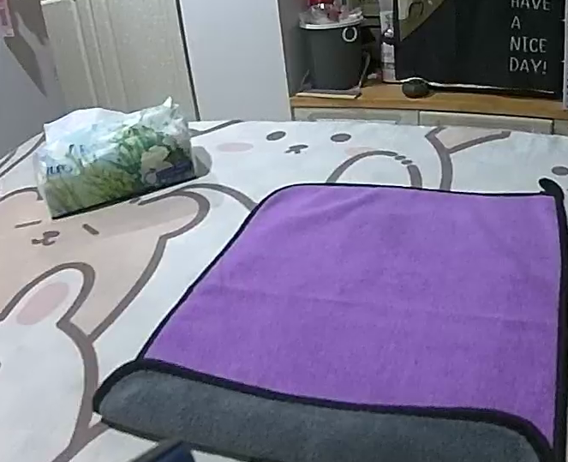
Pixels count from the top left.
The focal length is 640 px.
Query: Distance between the surface at <387, 9> and the surface at <62, 246> please
Roughly is fine.
Result: 1999 millimeters
Query: 1000 millimeters: is the surface at <546, 307> farther than that from the camera?
Result: no
Query: Calculate the distance from the surface at <512, 254> to the surface at <546, 307>. Roughly is fine.
Result: 72 millimeters
Query: Can you see whether the surface at <512, 254> or the surface at <529, 1> is farther from the camera?
Result: the surface at <529, 1>
Query: Compute the depth of the surface at <257, 135> in camera coordinates. Roughly is fine.
Result: 790 millimeters
Query: How far does the surface at <62, 246> lie from the point of view of this shot? Roughly is fine.
Result: 632 millimeters
Query: How far is the surface at <387, 9> from where the picture was taken? Roughly is fine.
Result: 2330 millimeters
